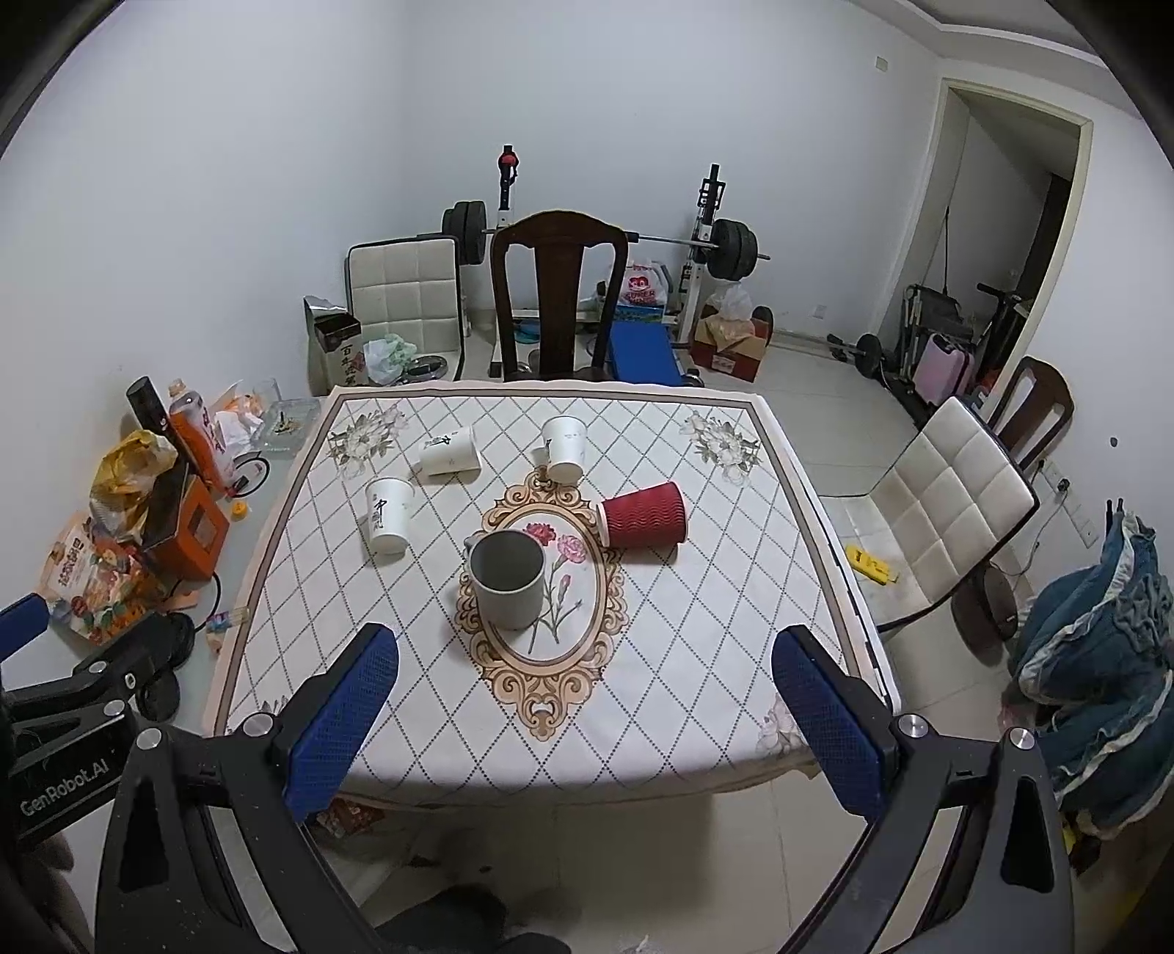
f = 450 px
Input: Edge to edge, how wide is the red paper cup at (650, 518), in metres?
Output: ~0.077 metres
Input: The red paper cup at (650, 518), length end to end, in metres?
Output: ~0.116 metres
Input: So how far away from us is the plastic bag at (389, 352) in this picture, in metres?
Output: ~1.323 metres
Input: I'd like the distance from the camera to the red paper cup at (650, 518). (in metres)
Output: ~0.581 metres
